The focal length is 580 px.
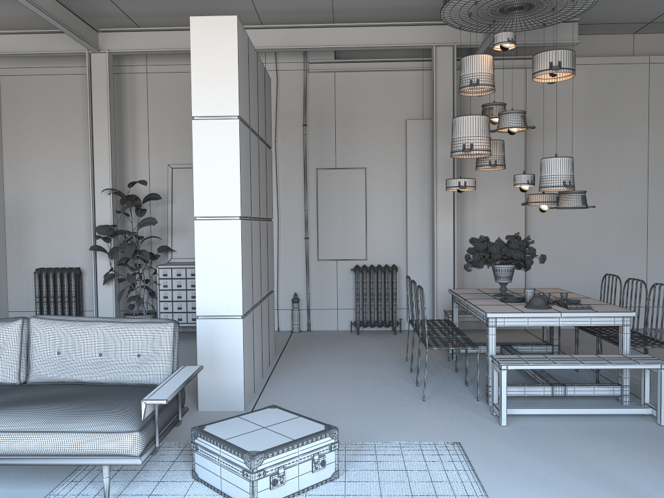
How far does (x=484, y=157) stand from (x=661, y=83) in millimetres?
3954

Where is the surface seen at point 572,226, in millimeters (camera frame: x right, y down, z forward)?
(3440, -320, 8234)

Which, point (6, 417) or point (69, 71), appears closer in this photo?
point (6, 417)

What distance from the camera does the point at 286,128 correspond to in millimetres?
8287

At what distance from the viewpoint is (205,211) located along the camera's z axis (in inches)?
186

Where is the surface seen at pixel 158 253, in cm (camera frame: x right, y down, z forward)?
(-254, 7, 841)

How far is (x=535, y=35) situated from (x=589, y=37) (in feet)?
5.31

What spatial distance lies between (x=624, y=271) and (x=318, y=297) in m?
4.41

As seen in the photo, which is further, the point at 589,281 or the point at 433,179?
the point at 589,281

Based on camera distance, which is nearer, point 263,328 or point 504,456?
point 504,456

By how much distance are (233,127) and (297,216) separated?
369 centimetres

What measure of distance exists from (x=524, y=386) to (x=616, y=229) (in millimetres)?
4404

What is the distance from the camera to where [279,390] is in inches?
212

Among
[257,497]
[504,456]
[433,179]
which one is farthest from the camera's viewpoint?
[433,179]

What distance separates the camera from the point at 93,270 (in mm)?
7733

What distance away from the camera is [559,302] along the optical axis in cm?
518

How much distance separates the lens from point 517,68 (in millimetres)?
8122

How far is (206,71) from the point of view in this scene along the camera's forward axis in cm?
468

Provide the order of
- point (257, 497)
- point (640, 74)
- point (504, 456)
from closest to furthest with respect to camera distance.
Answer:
1. point (257, 497)
2. point (504, 456)
3. point (640, 74)

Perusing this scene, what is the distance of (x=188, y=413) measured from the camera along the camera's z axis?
15.6 feet

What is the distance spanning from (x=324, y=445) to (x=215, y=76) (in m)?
3.00

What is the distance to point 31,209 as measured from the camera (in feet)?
27.7

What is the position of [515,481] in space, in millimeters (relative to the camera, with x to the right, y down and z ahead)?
(1092, 1385, 3427)
